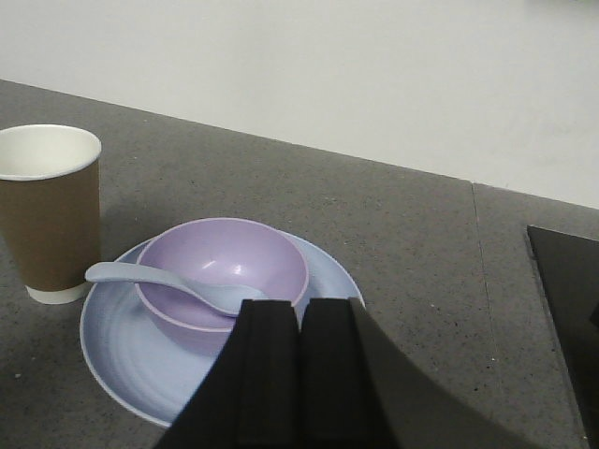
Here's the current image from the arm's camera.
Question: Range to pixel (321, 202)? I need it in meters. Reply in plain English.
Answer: 0.576 m.

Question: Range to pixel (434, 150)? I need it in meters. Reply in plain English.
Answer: 0.668 m.

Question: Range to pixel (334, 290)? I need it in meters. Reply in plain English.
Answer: 0.417 m.

